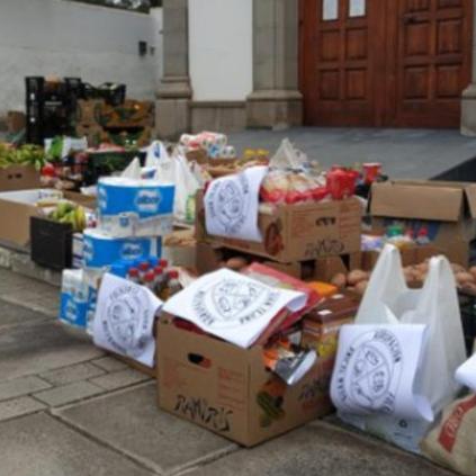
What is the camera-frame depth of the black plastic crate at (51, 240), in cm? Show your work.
Edge pixels: (51, 219), (51, 270)
Physical span across the line of sight ≈ 34.0 cm
Apparent span = 270 − 219 = 51 px
Focal length ≈ 880 px
Distance from the camera = focal length × physical span / apparent span = 880 × 34.0 / 51 = 586.7 cm
